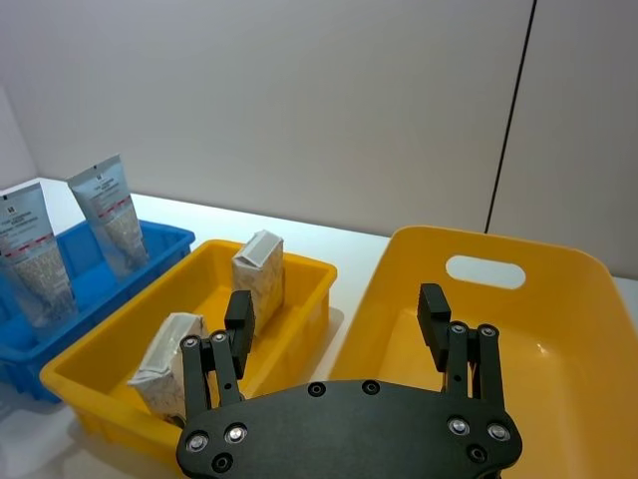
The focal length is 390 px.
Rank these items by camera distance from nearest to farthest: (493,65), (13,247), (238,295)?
1. (238,295)
2. (13,247)
3. (493,65)

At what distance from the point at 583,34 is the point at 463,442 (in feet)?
1.61

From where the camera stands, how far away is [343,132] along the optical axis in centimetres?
57.7

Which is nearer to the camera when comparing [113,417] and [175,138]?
[113,417]

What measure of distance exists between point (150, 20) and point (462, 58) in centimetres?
45.4

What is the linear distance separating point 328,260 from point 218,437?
18.91 inches

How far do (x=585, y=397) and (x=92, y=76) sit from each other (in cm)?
82.5

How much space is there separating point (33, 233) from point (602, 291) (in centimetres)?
54.8

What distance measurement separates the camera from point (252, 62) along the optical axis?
0.56m

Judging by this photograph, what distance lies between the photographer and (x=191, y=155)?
694 millimetres

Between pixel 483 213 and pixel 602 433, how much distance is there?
330 millimetres

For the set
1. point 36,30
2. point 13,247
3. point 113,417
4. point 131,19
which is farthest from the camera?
point 36,30

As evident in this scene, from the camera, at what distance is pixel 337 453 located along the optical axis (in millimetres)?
101

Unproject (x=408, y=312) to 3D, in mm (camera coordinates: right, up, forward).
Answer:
(106, -89, 476)

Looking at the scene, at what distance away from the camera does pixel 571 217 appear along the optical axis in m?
0.53

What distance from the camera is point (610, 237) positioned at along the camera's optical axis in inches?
20.85

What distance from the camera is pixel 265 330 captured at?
45.5cm

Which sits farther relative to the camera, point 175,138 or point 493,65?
point 175,138

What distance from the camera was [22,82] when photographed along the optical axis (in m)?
0.74

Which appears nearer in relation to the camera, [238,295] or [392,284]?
[238,295]

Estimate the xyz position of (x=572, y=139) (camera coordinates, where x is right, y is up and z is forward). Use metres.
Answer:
(0.311, 0.123, 0.479)

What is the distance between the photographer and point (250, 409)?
4.52 inches

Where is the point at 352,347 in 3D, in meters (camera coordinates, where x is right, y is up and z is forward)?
(0.024, -0.084, 0.303)
